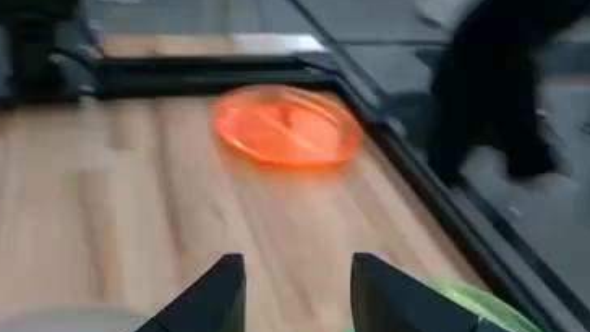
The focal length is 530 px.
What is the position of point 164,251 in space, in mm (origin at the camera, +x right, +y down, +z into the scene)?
(-107, 70, 420)

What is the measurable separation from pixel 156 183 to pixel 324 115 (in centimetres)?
22.4

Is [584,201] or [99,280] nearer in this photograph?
[99,280]

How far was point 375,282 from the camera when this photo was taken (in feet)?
0.302

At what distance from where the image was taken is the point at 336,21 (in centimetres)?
325.4

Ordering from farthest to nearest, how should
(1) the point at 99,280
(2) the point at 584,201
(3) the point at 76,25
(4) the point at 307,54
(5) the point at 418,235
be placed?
1. (2) the point at 584,201
2. (4) the point at 307,54
3. (3) the point at 76,25
4. (5) the point at 418,235
5. (1) the point at 99,280

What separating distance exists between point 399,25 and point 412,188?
118.01 inches

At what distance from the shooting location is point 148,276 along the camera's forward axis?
39.7cm

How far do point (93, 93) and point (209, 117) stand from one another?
0.438 ft

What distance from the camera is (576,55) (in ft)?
11.062

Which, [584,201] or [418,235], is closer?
[418,235]

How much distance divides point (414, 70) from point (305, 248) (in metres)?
2.580

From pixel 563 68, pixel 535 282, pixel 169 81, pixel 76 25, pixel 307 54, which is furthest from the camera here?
pixel 563 68

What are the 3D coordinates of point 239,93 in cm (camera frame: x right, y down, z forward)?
(-6.8, -8.7, 62.8)

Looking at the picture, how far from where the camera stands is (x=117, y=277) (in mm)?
390

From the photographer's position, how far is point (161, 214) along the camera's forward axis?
455 mm

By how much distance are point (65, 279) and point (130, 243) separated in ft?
0.194

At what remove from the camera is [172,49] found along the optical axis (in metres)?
0.702

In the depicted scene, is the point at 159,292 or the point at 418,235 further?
the point at 418,235

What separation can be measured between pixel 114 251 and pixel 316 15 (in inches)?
119.54

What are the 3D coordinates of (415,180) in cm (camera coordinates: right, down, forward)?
(12.0, 1.5, 53.8)

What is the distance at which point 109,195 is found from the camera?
465 millimetres

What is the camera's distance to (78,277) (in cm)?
38.4
